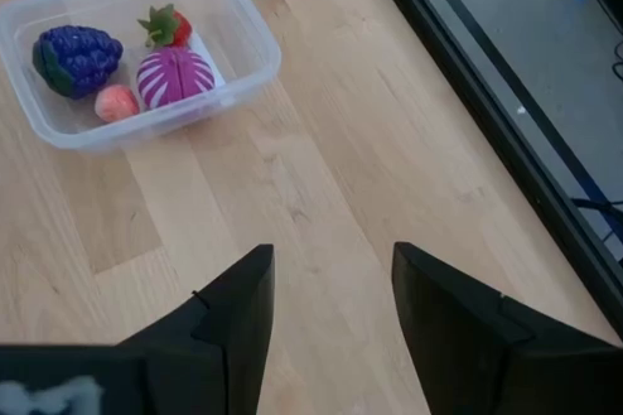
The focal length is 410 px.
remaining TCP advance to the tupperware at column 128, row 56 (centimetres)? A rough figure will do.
25

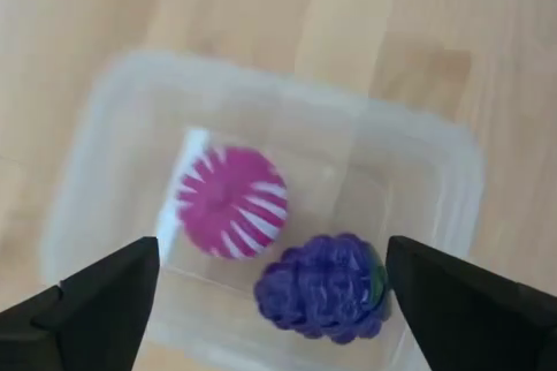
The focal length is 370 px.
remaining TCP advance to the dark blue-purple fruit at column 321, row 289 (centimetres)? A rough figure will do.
4

